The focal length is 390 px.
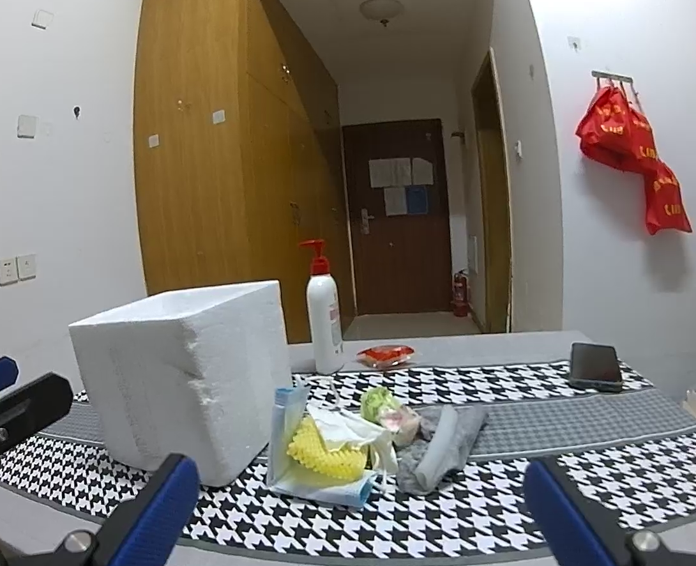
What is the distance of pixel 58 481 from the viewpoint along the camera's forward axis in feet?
1.006

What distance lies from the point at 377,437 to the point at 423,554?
11.7 cm

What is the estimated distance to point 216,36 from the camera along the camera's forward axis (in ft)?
4.982

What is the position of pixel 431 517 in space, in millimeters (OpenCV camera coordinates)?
(63, 174, 251)

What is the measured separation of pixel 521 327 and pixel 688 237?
105.3 cm

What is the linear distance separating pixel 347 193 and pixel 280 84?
203.0 centimetres

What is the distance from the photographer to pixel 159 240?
1.711 meters

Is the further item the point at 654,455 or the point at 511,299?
the point at 511,299

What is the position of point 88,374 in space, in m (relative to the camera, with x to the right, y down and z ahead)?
(-0.286, 0.087, 0.352)

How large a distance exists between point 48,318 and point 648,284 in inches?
91.90

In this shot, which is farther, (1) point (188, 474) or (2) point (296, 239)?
(2) point (296, 239)

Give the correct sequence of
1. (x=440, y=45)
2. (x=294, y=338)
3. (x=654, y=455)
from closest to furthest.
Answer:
1. (x=654, y=455)
2. (x=294, y=338)
3. (x=440, y=45)

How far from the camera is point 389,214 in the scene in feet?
13.279

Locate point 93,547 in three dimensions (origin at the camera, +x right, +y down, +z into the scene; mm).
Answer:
(-55, 53, 55)

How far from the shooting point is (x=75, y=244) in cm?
129.1

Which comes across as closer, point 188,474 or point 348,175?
point 188,474

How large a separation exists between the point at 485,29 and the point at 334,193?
6.625ft

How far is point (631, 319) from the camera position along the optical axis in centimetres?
129.7

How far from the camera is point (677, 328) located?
1254 mm

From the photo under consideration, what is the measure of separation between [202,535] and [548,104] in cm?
166.6

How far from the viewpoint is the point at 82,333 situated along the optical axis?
1.130 feet

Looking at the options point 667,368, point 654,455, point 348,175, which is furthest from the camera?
point 348,175

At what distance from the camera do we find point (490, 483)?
0.281 meters
